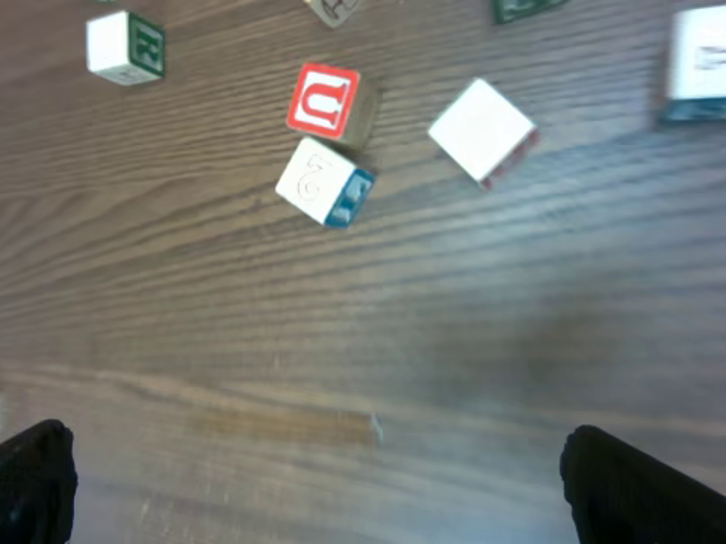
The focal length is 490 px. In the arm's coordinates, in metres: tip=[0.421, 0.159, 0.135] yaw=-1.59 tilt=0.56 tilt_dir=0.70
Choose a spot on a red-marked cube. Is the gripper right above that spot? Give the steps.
Red-marked cube: at (325, 103)
Spot straight below the gripper: (451, 340)
Error right in the image ≈ -0.050 m
Error up in the image ≈ 0.107 m
Image right, in the arm's axes = (cos(yaw), sin(yaw)) = (cos(-1.59), sin(-1.59)) = (-0.019, -1.000)
Image up, in the arm's axes = (-sin(yaw), cos(yaw)) = (1.000, -0.019)
Move = error right × image right + error up × image up = -0.050 × (-0.019, -1.000) + 0.107 × (1.000, -0.019) = (0.108, 0.048) m
Goal = tip + move = (0.421, 0.159) + (0.108, 0.048) = (0.529, 0.207) m
Distance to move = √(0.108² + 0.048²) = 0.118 m
Lined up (within 0.02 m)? 0.118 ≥ 0.02, so no
